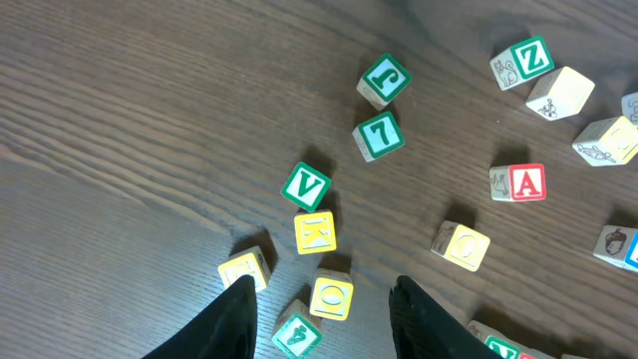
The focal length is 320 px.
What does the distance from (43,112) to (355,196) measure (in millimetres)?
280

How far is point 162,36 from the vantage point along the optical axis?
282 millimetres

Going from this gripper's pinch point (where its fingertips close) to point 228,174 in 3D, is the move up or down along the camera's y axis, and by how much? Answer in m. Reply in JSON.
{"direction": "up", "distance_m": 0.039}

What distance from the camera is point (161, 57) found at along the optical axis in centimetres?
28.1

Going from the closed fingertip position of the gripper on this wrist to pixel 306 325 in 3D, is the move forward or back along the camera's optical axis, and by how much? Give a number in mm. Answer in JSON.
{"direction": "forward", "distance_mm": 156}

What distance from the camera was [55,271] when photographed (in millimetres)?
275

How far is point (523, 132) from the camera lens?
11.46 inches

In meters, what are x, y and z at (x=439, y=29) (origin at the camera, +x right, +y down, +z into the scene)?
(0.106, -0.136, 0.290)

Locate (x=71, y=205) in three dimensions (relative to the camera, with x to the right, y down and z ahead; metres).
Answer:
(-0.215, 0.022, 0.276)

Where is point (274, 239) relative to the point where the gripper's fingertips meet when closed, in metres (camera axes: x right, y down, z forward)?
(-0.040, 0.018, 0.186)

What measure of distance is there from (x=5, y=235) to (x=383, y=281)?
326mm

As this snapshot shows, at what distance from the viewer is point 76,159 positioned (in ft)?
0.91

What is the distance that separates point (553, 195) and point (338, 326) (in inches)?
8.91

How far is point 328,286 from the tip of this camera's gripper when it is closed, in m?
0.17

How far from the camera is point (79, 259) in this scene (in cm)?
27.5

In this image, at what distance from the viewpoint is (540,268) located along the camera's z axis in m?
0.29

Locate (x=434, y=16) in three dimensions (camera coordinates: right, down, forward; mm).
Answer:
(102, -148, 291)

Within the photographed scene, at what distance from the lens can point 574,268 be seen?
0.951 ft

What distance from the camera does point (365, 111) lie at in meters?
0.29

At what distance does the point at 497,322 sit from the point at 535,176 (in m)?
0.13

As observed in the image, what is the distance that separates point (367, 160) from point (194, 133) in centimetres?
15.1

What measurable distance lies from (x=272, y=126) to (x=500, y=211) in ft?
0.71
